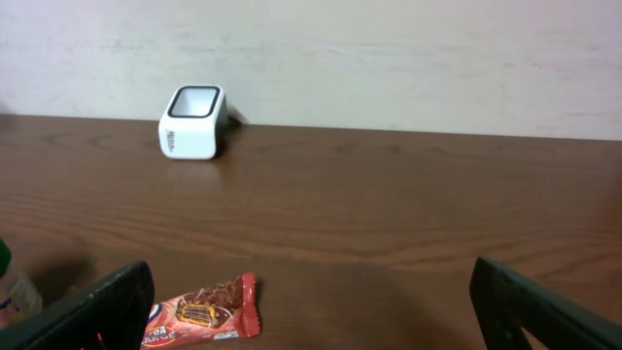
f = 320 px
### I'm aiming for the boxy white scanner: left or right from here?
left

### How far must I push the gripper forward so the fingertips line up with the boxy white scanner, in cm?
38.7

